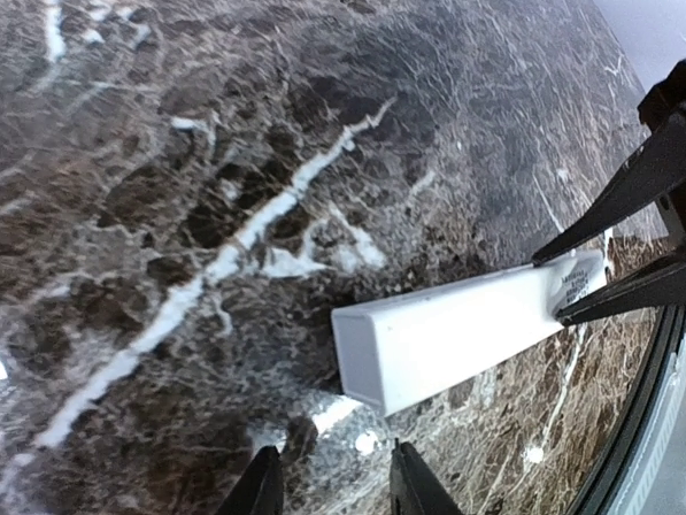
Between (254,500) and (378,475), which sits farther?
(378,475)

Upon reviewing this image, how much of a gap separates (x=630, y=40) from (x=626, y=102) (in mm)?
213

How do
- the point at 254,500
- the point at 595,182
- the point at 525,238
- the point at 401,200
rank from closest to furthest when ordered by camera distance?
the point at 254,500 → the point at 401,200 → the point at 525,238 → the point at 595,182

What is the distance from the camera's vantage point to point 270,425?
0.108m

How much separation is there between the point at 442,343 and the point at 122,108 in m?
0.120

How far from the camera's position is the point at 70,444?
0.079 metres

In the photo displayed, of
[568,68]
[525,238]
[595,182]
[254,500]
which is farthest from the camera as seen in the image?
[568,68]

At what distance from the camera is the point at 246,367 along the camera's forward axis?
108 millimetres

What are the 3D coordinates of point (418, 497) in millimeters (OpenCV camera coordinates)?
(15, 46, 66)

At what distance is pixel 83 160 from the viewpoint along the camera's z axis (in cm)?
9.4

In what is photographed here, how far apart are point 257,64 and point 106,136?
6.0cm

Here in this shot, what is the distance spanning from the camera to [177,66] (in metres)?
0.113

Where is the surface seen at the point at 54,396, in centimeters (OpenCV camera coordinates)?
(-7.6, 3.7, 8.0)

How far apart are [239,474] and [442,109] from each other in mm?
168

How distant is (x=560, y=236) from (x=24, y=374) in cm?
17.9

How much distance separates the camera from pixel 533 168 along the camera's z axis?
20.1cm

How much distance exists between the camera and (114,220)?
0.097m

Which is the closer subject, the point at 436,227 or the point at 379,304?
the point at 379,304

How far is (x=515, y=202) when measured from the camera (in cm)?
18.5

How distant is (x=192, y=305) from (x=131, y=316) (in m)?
0.018

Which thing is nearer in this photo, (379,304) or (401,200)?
(379,304)

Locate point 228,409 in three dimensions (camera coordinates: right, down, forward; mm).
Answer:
(-32, 43, 103)

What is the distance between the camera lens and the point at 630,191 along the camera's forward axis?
11.2cm
